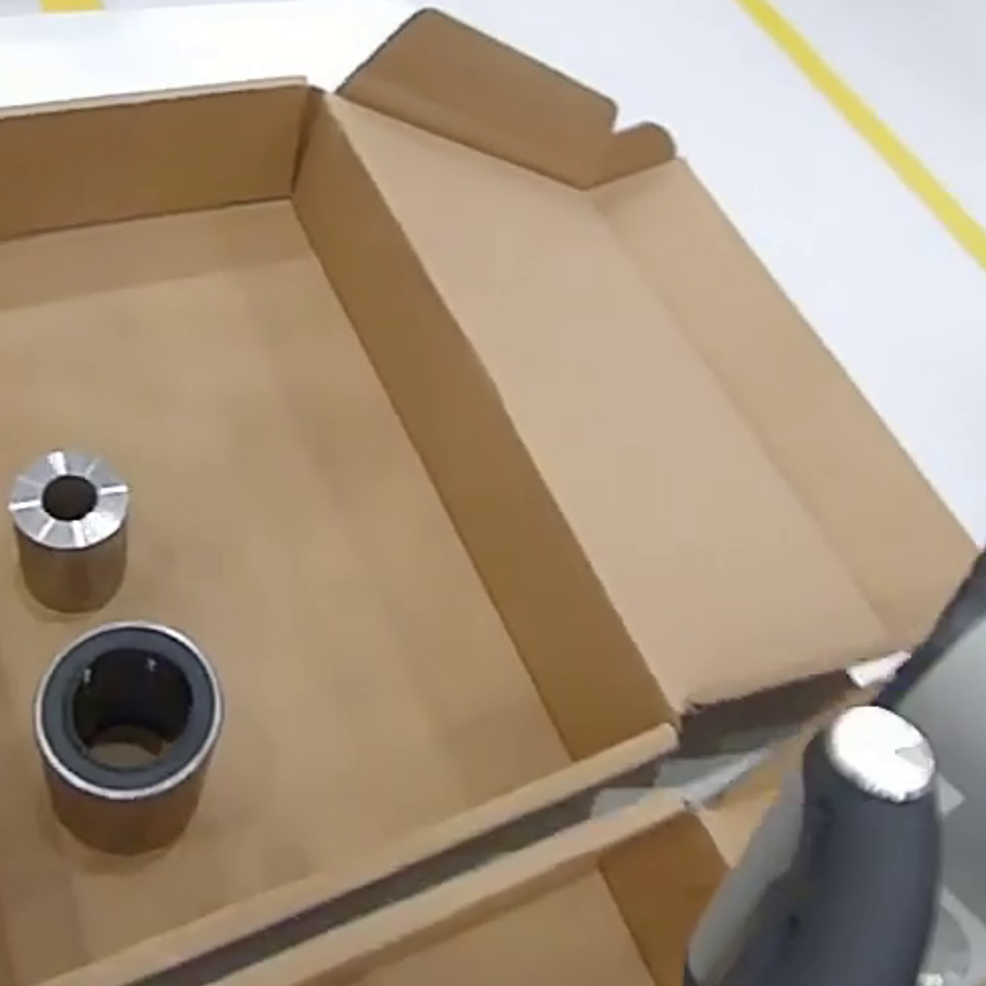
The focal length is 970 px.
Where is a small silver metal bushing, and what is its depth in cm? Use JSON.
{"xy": [69, 501], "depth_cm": 33.0}
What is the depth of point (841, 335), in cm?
141.0
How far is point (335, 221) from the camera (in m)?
0.444
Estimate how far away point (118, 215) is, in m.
0.447
